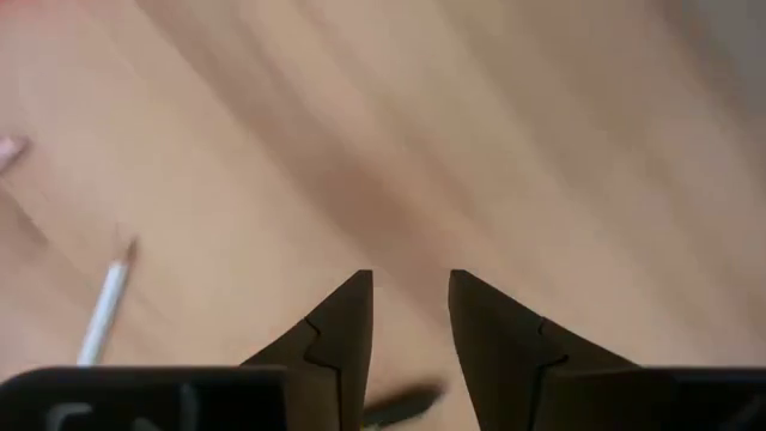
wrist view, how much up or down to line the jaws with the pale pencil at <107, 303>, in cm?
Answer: 5.0 centimeters down
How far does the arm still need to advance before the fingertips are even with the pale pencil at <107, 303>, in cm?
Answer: 6.6 centimeters
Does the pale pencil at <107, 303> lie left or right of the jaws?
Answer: Left
